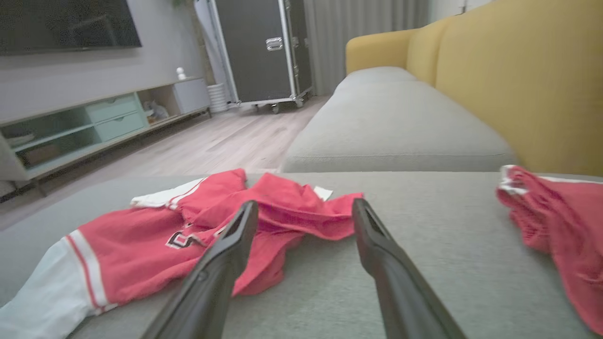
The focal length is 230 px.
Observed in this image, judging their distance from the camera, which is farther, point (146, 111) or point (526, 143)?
point (146, 111)

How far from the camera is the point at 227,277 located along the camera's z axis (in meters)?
0.075

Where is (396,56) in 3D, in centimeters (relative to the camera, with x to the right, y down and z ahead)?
(95.7, -132.5, 231.0)

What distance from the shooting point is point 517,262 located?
0.191 metres

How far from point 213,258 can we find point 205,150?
1935mm

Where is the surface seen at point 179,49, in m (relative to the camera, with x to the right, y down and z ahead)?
(-1.543, -1.756, 2.877)

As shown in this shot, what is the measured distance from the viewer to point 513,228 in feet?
0.741

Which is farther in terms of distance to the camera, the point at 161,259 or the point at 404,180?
the point at 404,180

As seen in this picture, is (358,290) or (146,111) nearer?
(358,290)

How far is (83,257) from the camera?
0.224 meters

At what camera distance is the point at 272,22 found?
2.232 metres

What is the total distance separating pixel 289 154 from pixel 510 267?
51.4 centimetres

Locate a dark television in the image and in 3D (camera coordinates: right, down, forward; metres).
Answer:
(66, 24), at (-1.845, -1.284, 1.681)

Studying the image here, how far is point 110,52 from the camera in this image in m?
2.097

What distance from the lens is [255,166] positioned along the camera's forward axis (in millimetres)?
1419

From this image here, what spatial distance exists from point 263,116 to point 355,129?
2.228 metres

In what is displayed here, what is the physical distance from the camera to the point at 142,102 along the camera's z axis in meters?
2.387

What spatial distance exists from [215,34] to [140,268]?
4058mm
